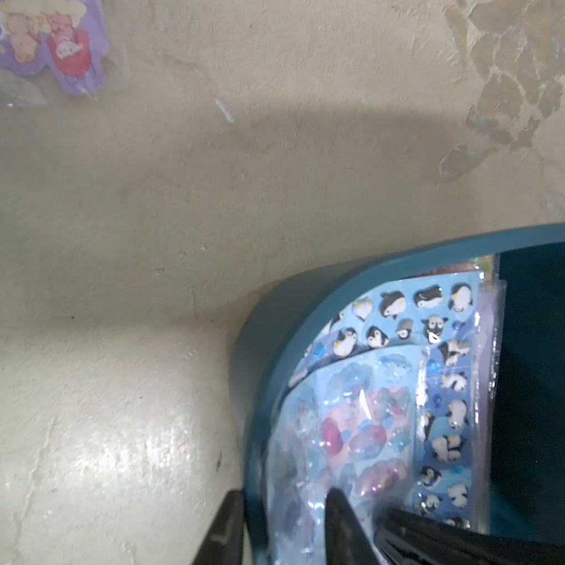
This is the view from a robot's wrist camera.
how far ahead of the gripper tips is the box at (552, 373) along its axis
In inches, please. 3.1
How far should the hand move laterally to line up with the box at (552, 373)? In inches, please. right by 4.9
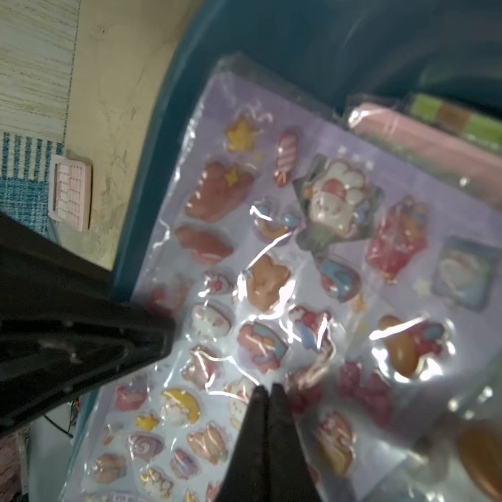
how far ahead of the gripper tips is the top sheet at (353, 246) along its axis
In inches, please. 0.3
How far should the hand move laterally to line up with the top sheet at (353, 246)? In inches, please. right by 0.9
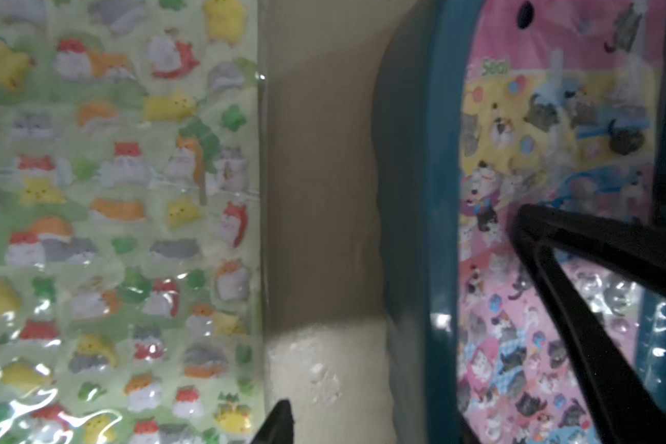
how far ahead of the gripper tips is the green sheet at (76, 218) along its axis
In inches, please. 0.9
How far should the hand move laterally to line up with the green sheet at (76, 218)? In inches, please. left by 3.2
